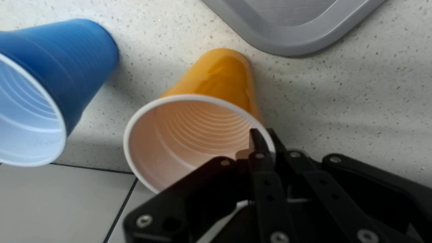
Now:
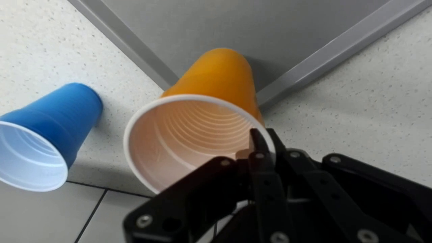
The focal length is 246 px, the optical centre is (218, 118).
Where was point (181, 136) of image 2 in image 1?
moved
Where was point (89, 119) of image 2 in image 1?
[100, 62]
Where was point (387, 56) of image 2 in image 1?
out of view
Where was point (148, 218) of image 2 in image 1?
on the gripper
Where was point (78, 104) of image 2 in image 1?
[81, 37]
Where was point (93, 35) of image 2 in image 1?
out of view
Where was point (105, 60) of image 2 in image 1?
out of view
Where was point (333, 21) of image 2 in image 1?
out of view
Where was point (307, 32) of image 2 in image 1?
out of view
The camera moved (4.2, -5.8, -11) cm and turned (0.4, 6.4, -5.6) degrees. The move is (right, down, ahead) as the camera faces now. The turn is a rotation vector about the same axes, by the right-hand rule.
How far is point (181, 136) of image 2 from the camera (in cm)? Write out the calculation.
Match in image 1: it moved, so can't triangulate
Depth ~ 20.0 cm
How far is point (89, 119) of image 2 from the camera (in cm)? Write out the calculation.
Match in image 1: (100, 62)
Lens distortion: small
With the camera's turn undone = (100, 62) rotated by (-0.4, -6.4, 5.6) degrees = (71, 47)
Disparity in y = 47 - 119 = -72 px
Pixels from centre = 47 - 118 = -71 px
Depth = (focal length * move down - pixels from centre * move ahead) / disparity = (246 * (-5.8) - (-71) * (-11)) / (-72) = (-1426.8 - 781) / (-72) = -2207.8 / (-72) = 30.7 cm
